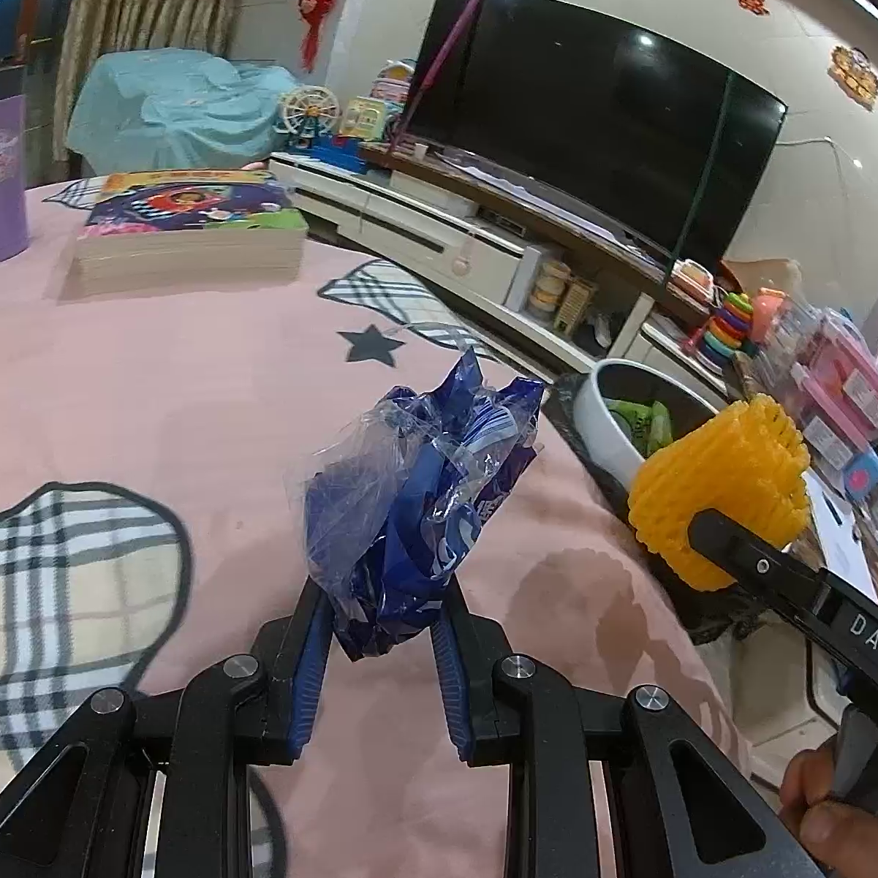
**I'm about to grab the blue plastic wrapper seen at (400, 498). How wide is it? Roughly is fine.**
4 cm

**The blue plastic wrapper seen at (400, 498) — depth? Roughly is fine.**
9 cm

